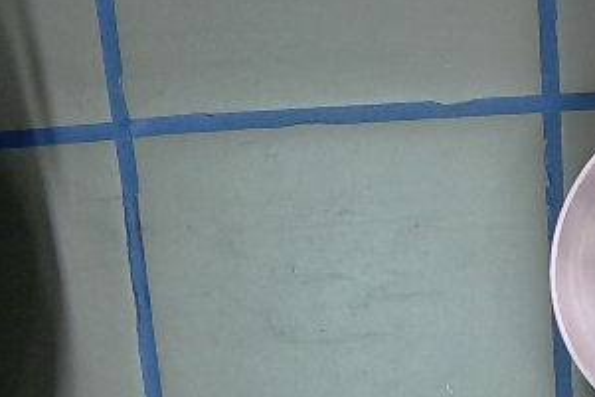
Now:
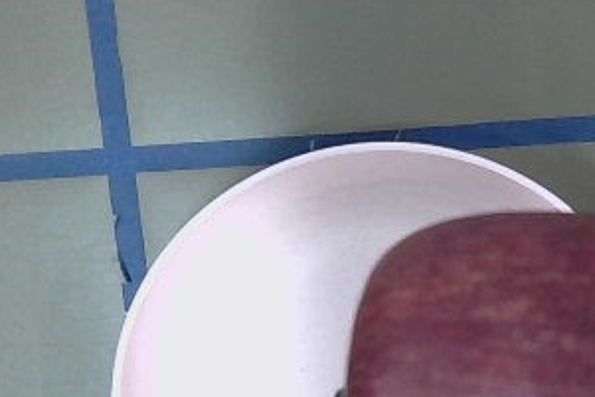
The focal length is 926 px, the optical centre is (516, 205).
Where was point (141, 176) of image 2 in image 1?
[564, 114]
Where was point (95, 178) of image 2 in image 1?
[535, 115]
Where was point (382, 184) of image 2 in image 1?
out of view
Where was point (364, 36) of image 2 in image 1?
out of view
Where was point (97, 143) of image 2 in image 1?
[538, 91]
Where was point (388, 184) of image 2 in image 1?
out of view
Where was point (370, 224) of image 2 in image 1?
out of view
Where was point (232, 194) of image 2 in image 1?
out of view
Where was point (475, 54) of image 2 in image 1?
out of view
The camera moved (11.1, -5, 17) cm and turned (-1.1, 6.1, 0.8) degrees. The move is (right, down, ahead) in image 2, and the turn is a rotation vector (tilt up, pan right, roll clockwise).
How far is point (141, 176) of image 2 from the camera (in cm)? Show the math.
Match in image 1: (564, 114)
Lens distortion: small
Corrected for the turn = (564, 114) rotated by (1.1, -6.1, -0.8) degrees = (464, 96)
Disparity in x = 464 - 141 = 323 px
Pixels from centre = 464 - 516 = -52 px
Depth = (focal length * move right - pixels from centre * move ahead) / disparity = (926 * 11.1 - (-52) * 17) / 323 = (10278.6 - (-884)) / 323 = 11162.6 / 323 = 34.6 cm
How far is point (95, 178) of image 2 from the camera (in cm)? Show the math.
Match in image 1: (535, 115)
Lens distortion: small
Corrected for the turn = (535, 115) rotated by (1.1, -6.1, -0.8) degrees = (435, 97)
Disparity in x = 435 - 95 = 340 px
Pixels from centre = 435 - 516 = -81 px
Depth = (focal length * move right - pixels from centre * move ahead) / disparity = (926 * 11.1 - (-81) * 17) / 340 = (10278.6 - (-1377)) / 340 = 11655.6 / 340 = 34.3 cm
